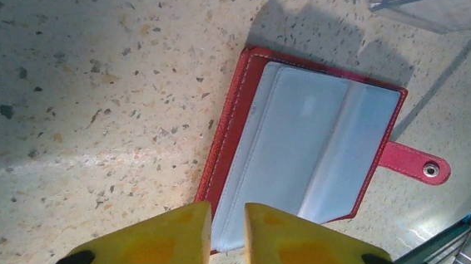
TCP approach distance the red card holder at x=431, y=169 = 12 centimeters
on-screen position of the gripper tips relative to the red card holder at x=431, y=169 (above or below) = below
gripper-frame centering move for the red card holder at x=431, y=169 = right by 14 centimeters, down by 7 centimeters
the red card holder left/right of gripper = right
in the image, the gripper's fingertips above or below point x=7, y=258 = above
